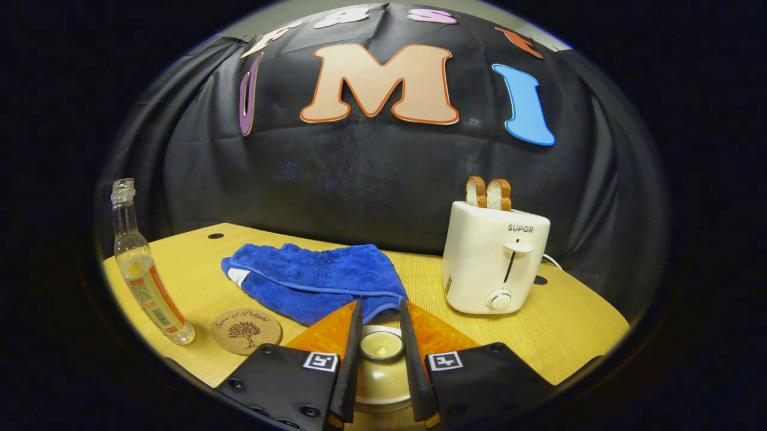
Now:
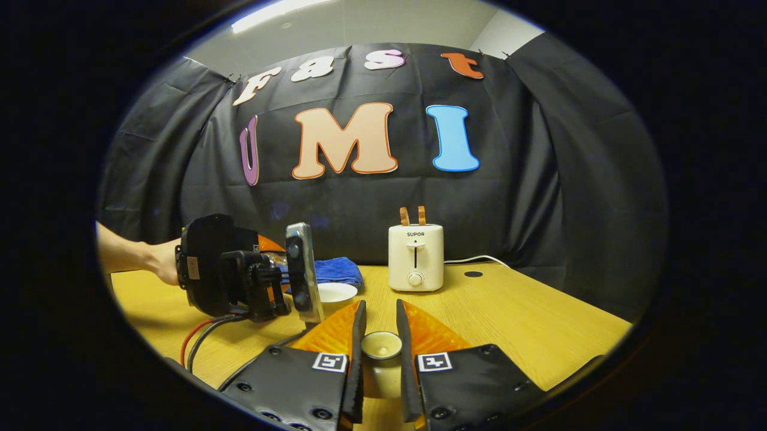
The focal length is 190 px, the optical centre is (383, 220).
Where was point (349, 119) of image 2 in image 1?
[391, 56]
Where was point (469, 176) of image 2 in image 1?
[543, 153]
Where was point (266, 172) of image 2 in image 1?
[264, 117]
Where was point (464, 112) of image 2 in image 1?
[534, 81]
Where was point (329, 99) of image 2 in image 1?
[363, 38]
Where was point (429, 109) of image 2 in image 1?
[495, 66]
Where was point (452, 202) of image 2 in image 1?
[524, 180]
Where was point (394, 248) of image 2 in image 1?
[478, 246]
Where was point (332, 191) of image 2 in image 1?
[358, 142]
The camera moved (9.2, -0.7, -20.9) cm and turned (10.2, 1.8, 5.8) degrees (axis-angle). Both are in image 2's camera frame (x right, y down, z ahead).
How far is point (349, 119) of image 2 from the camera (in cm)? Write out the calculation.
Match in image 1: (391, 56)
Lens distortion: too large to triangulate
Depth ≈ 61.9 cm
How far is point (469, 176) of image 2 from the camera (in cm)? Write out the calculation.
Match in image 1: (543, 153)
Lens distortion: too large to triangulate
Depth ≈ 58.4 cm
